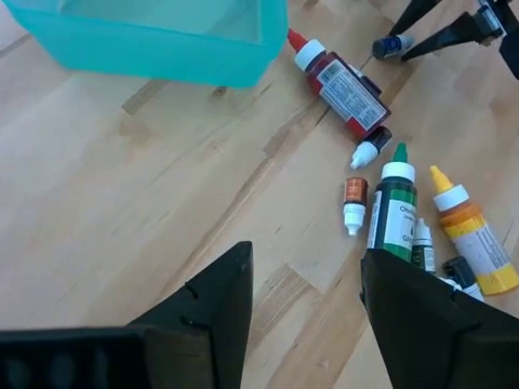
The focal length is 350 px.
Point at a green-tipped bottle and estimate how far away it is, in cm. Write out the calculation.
Pixel: (393, 219)
Opposite edges: (375, 198), (415, 203)
Size in pixels = sqrt((415 - 375)**2 + (203 - 198)**2) = 40 px
Actual size ~ 3.1 cm
Depth = focal length * actual size / size in pixels = 350 * 3.1 / 40 = 27.1 cm
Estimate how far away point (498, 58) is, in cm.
40.3
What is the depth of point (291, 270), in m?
0.276
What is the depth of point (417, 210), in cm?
32.0
